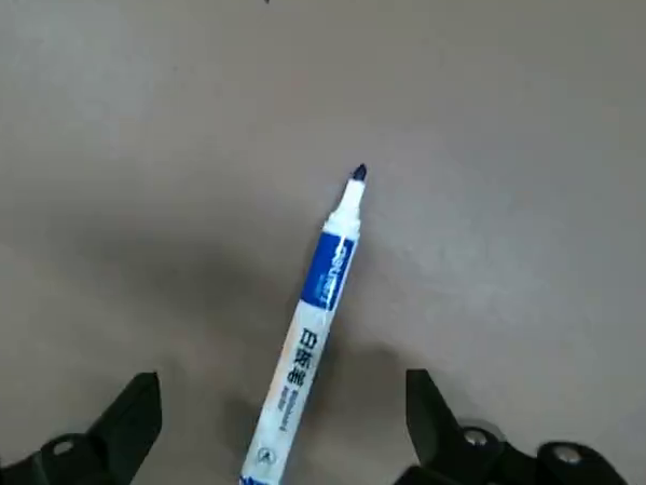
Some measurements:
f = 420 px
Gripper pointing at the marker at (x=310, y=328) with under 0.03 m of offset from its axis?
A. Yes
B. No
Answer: A. Yes
